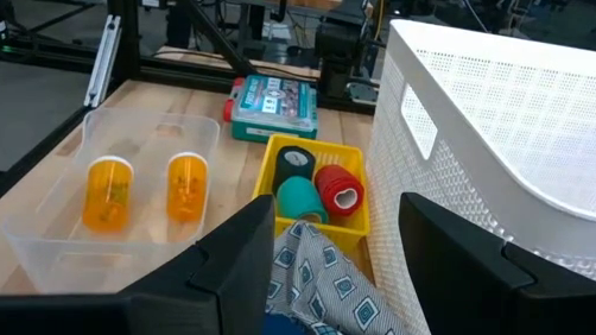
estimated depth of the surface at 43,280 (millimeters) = 336
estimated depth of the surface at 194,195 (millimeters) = 423
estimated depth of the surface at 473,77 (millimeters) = 416
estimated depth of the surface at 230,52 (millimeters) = 660
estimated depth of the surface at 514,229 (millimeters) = 169
